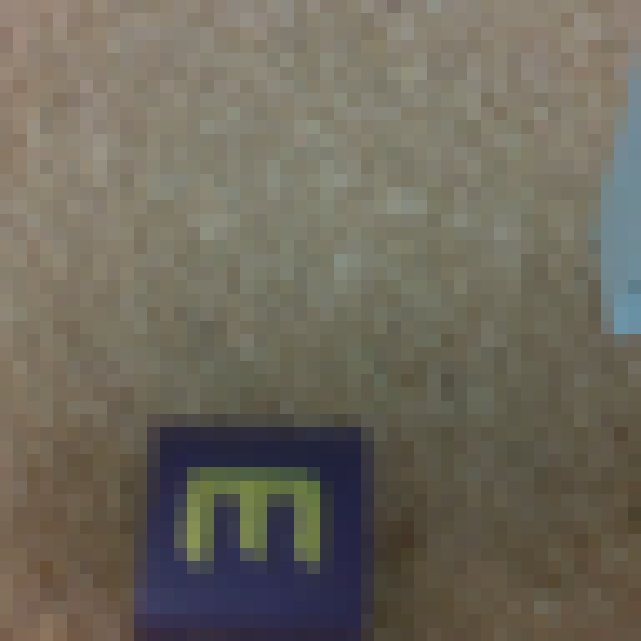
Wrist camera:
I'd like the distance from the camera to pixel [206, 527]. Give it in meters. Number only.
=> 0.219
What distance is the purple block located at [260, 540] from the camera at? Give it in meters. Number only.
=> 0.218
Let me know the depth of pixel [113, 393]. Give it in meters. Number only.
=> 0.266
